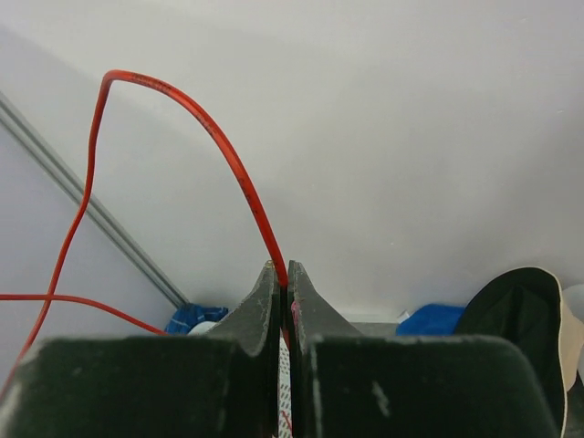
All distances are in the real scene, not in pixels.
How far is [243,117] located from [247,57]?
0.293 ft

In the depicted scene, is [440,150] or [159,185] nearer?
[440,150]

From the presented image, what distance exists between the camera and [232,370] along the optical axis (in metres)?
0.036

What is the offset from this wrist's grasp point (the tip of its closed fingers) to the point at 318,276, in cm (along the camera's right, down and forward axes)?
(6.0, 9.7, 59.7)

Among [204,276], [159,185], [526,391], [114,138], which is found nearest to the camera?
[526,391]

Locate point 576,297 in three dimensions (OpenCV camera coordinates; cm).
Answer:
(43.1, 11.7, 53.2)

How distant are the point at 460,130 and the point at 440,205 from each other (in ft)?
0.415

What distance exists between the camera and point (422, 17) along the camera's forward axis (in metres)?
0.383

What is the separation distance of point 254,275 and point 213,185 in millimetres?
255

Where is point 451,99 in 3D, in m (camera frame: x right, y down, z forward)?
(0.196, -0.146, 0.431)

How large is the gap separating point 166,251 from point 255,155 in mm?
406

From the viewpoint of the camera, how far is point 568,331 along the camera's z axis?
0.428 metres

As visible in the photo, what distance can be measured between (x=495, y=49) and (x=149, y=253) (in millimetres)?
803

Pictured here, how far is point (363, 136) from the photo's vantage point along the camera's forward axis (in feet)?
1.638

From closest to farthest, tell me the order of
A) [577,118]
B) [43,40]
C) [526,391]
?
1. [526,391]
2. [577,118]
3. [43,40]

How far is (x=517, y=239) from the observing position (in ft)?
1.771

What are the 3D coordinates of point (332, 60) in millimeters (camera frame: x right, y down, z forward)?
(53, -198, 442)

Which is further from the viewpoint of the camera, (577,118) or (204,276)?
(204,276)

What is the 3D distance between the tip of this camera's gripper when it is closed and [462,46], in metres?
0.374

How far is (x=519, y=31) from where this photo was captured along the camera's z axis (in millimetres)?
366

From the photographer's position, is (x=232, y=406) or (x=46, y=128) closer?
(x=232, y=406)

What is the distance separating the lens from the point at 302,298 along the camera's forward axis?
101 millimetres

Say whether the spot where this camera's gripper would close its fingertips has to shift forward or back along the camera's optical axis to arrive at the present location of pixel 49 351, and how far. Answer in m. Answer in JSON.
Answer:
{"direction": "back", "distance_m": 0.116}

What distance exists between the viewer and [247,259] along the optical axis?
77.8 cm

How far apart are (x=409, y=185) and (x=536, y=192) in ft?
0.544

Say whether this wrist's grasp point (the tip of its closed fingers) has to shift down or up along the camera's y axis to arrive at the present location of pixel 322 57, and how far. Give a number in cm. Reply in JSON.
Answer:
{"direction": "up", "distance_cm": 22.3}

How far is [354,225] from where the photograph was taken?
0.619 meters
